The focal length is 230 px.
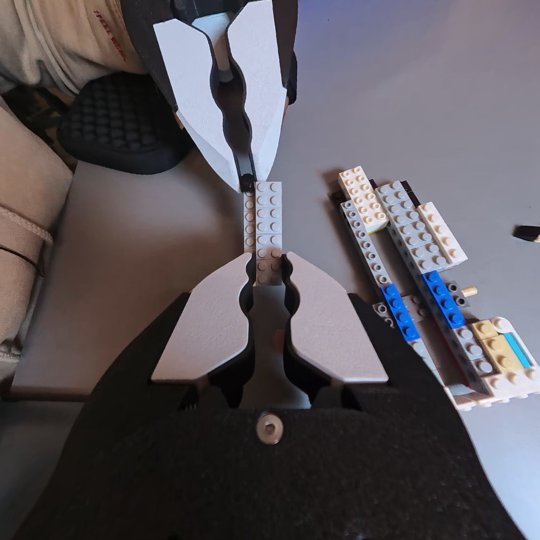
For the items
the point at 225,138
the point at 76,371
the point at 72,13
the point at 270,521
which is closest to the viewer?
the point at 270,521

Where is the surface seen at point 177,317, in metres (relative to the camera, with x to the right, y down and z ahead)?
(-0.034, 0.017, 0.083)

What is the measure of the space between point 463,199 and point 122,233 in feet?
0.911

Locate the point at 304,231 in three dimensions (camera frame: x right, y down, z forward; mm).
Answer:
(26, -30, 174)

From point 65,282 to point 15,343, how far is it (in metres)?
0.062

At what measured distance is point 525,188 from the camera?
0.148 meters

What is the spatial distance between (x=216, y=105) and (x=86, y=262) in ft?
0.608

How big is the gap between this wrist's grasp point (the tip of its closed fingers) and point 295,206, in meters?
0.061

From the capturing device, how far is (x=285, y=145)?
0.664 feet

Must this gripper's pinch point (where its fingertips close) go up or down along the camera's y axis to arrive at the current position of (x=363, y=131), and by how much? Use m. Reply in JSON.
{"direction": "up", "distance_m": 0.107}

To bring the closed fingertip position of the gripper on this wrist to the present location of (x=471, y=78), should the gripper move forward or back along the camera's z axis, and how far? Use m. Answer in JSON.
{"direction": "forward", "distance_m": 0.036}

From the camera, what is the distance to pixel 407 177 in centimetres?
16.8

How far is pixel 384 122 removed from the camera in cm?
18.7

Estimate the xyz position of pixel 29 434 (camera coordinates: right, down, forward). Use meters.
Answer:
(-0.167, 0.115, 0.158)

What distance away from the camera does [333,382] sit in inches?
2.50

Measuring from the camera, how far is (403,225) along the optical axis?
5.62 inches

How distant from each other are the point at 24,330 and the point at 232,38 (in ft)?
0.915

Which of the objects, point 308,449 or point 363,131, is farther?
point 363,131

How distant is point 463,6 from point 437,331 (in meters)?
0.292

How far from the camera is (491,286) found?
0.137 metres

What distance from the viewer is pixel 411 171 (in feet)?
0.555

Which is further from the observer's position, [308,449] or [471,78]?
[471,78]

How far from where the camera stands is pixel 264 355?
0.502 ft

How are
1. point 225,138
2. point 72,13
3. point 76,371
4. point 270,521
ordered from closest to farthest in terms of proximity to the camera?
point 270,521
point 225,138
point 76,371
point 72,13

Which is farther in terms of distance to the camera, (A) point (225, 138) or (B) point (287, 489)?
(A) point (225, 138)

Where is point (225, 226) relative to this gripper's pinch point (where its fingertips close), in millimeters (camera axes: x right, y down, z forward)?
(-38, -29, 47)

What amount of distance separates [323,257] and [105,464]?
0.483 ft
